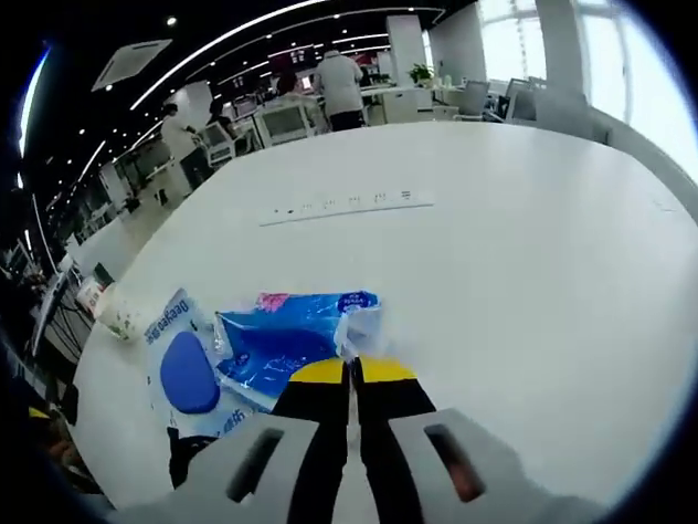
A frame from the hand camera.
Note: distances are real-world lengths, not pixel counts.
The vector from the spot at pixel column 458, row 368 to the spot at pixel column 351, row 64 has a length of 2.654 meters.
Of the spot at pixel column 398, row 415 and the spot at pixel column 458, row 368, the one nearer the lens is the spot at pixel column 398, row 415.
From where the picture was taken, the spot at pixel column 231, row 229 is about 0.457 meters away.
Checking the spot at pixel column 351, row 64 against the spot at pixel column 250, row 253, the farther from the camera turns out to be the spot at pixel column 351, row 64.
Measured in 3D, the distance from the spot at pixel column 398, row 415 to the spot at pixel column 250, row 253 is 0.368 meters.
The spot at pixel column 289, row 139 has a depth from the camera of 2.050 meters.
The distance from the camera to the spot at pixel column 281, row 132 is 1.982 meters.
